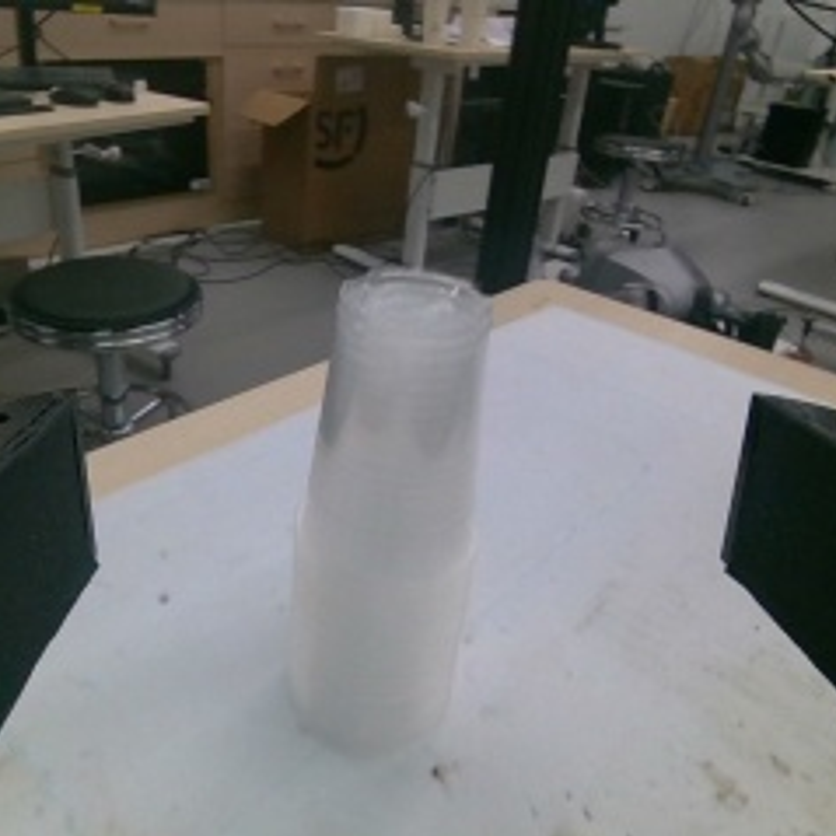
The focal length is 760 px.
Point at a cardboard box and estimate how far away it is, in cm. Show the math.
Location: (337, 131)
Opposite edges: (330, 57), (330, 243)
Span in pixels = 243 - 57 = 186 px
Physical span ~ 63.0 cm
Depth = focal length * physical span / span in pixels = 760 * 63.0 / 186 = 257.4 cm
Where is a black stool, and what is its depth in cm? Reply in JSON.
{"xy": [99, 306], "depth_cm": 120.8}
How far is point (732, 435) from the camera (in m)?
0.556
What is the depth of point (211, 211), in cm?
296.2
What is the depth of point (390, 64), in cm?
259.7
